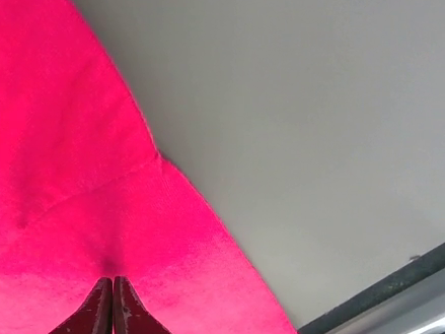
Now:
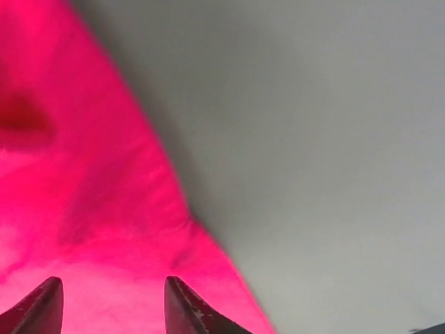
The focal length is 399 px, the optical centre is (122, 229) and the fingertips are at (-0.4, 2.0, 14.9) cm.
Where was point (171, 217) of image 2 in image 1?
[134, 152]
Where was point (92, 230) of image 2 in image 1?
[47, 189]
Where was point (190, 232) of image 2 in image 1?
[159, 168]
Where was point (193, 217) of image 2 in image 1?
[159, 149]
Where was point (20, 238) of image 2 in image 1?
out of view
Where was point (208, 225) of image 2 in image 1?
[176, 158]
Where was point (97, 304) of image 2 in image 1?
[68, 288]
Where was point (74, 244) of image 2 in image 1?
[29, 211]
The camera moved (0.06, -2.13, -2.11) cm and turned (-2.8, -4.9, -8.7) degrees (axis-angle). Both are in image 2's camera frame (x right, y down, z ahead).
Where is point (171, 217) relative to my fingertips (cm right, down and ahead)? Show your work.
Same point in image 1: (134, 152)
Lens distortion: small
With the camera's turn undone = (134, 152) rotated by (2.8, 4.9, 8.7) degrees = (182, 136)
Parallax in y = 136 − 217 = -81 px
Pixels from centre = 136 − 229 = -93 px
Depth = (focal length × move down − pixels from centre × move ahead) ÷ parallax = (399 × (-2.13) − (-93) × (-2.11)) ÷ (-81) = (-849.87 − 196.23) ÷ (-81) = -1046.1 ÷ (-81) = 12.9 cm
Right of the camera = (x − centre x) × depth ÷ focal length = (171 − 122) × 12.9 ÷ 399 = 1.6 cm
Down from the camera = (y − centre y) × depth ÷ focal length = (217 − 229) × 12.9 ÷ 399 = -0.4 cm
From the fingertips = (right, down, depth) − fingertips = (1.6, -0.4, 12.9) − (-0.4, 2.0, 14.9) = (2.0, -2.4, -2.0) cm
Is that point where the fingertips would close? no
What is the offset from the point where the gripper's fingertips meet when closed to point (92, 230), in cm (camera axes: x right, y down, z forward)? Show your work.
Same point in image 1: (47, 189)
Lens distortion: small
With the camera's turn undone = (47, 189) rotated by (2.8, 4.9, 8.7) degrees = (90, 162)
Parallax in y = 162 − 230 = -68 px
Pixels from centre = 162 − 229 = -67 px
Depth = (focal length × move down − pixels from centre × move ahead) ÷ parallax = (399 × (-2.13) − (-67) × (-2.11)) ÷ (-68) = (-849.87 − 141.37) ÷ (-68) = -991.24 ÷ (-68) = 14.6 cm
Right of the camera = (x − centre x) × depth ÷ focal length = (92 − 122) × 14.6 ÷ 399 = -1.1 cm
Down from the camera = (y − centre y) × depth ÷ focal length = (230 − 229) × 14.6 ÷ 399 = 0.0 cm
From the fingertips = (right, down, depth) − fingertips = (-1.1, 0.0, 14.6) − (-0.4, 2.0, 14.9) = (-0.7, -2.0, -0.3) cm
Is that point where the fingertips would close? maybe
